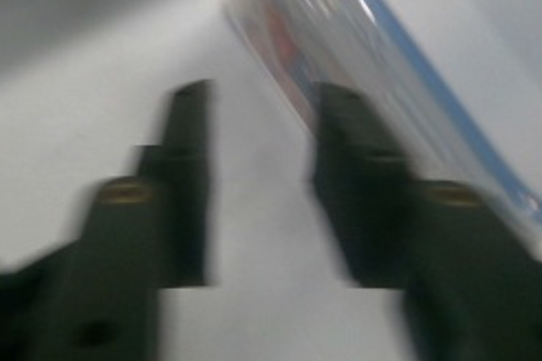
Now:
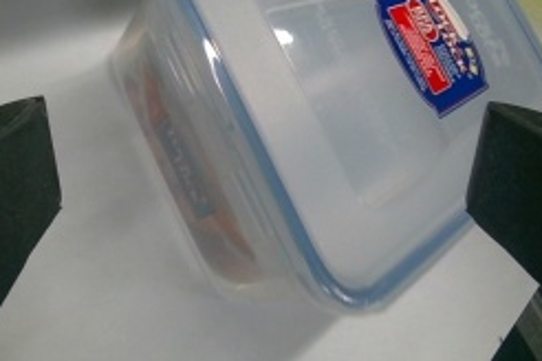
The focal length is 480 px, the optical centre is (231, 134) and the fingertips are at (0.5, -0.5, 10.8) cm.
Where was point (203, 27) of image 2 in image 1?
out of view
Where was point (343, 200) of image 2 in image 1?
[531, 103]
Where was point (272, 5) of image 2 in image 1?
out of view
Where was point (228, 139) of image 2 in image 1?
[376, 55]
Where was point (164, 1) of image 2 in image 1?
out of view
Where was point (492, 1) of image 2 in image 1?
out of view
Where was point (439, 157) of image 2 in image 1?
out of view
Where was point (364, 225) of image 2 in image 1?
out of view
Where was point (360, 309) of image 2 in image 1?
out of view
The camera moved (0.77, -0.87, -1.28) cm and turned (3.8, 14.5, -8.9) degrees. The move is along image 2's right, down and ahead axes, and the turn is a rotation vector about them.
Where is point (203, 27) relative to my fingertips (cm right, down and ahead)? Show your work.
In image 1: out of view, so can't triangulate
Estimated depth: about 13.0 cm
Right of the camera = (x - centre x) * depth / focal length = (203 - 231) * 13.0 / 480 = -0.8 cm
Down from the camera = (y - centre y) * depth / focal length = (27 - 134) * 13.0 / 480 = -2.9 cm
From the fingertips = (right, down, depth) - fingertips = (-0.8, -2.9, 13.0) - (0.5, -0.5, 10.8) = (-1.3, -2.4, 2.2) cm
Between the fingers? no
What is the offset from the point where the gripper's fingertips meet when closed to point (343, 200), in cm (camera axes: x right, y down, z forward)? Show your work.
In image 1: (531, 103)
Lens distortion: small
With the camera's turn undone = (531, 103) rotated by (-3.8, -14.5, 8.9) degrees = (382, 169)
Parallax in x = 382 - 343 = 39 px
Pixels from centre = 382 - 231 = 151 px
Depth = (focal length * move right - pixels from centre * move ahead) / parallax = (480 * 0.77 - 151 * (-1.28)) / 39 = (369.6 - (-193.28)) / 39 = 562.88 / 39 = 14.4 cm
Right of the camera = (x - centre x) * depth / focal length = (343 - 231) * 14.4 / 480 = 3.4 cm
Down from the camera = (y - centre y) * depth / focal length = (200 - 134) * 14.4 / 480 = 2.0 cm
From the fingertips = (right, down, depth) - fingertips = (3.4, 2.0, 14.4) - (0.5, -0.5, 10.8) = (2.9, 2.5, 3.6) cm
Between the fingers? no
